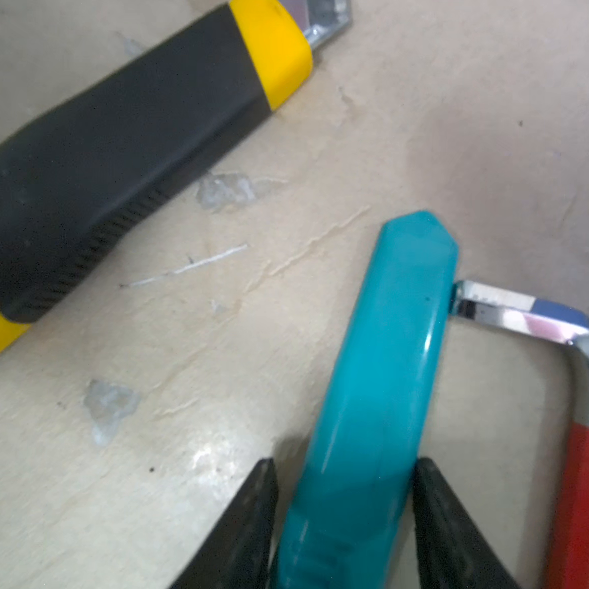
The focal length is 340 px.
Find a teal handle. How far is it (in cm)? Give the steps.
Location: (362, 454)
Opposite edges: (326, 397), (423, 422)
Span in the image = √((423 - 326)² + (422 - 397)²) = 100 px
Physical span ≈ 2.6 cm
Depth = focal length × physical span / span in the image = 340 × 2.6 / 100 = 8.8 cm
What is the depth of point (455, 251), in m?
0.098
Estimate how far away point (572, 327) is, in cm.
9.2
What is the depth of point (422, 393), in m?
0.090
